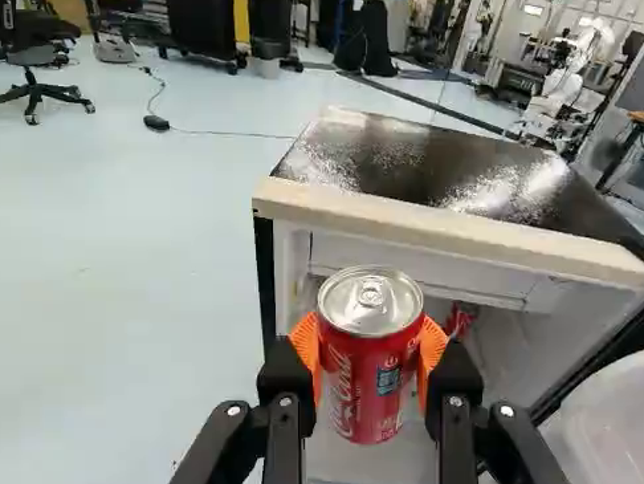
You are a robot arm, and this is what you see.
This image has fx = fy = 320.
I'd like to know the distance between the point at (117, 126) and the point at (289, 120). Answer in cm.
128.2 cm

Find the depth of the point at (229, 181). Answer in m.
2.024 m

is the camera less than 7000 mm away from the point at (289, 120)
yes

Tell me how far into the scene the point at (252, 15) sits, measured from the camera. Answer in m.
4.438 m

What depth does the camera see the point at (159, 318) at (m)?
1.164 m

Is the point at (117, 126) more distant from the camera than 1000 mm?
yes

